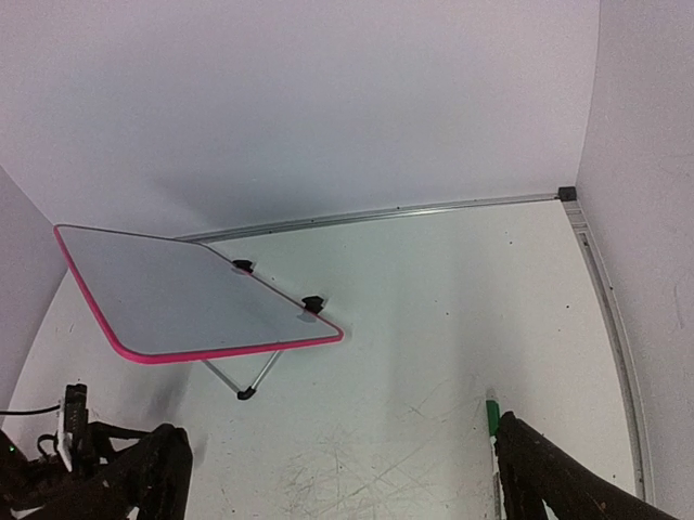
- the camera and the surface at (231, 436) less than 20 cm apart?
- No.
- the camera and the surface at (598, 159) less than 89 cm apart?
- Yes.
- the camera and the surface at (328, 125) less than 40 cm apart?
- No.
